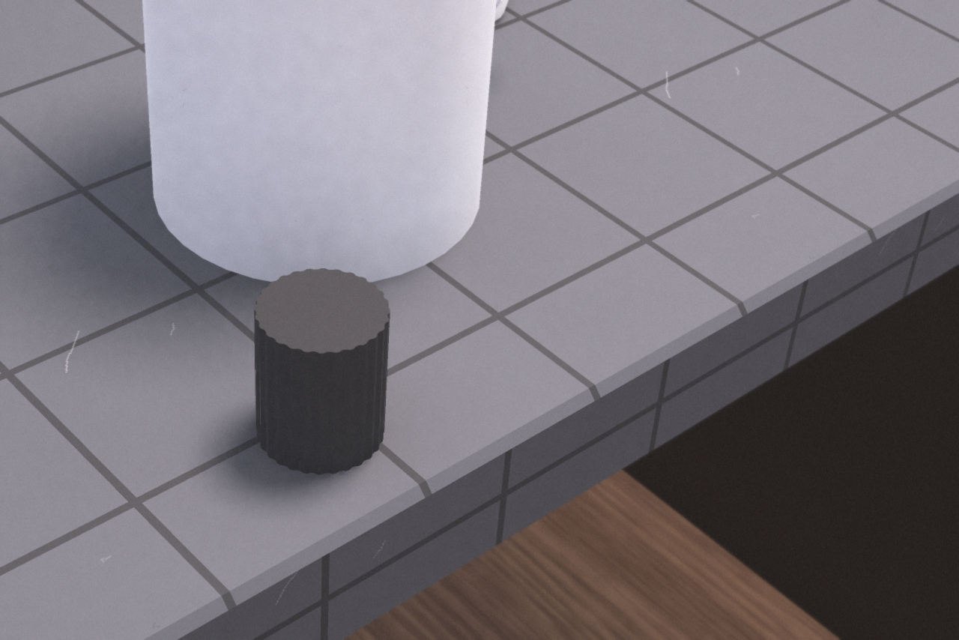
Which is more close to camera, the surface at (567,216) or the cap at (321,369)? cap at (321,369)
Which is more close to camera, the surface at (745,604) or the surface at (222,459)? surface at (222,459)
Tell me the distance from the viewpoint to the surface at (274,41). In cm, please. Digits only. 33.7
Where along the depth axis is the surface at (331,48), counting from the camera (cm)? Digits only. 33.8
The cap at (321,369) is how far from the surface at (745,604) (cm)? Digits only. 97.7
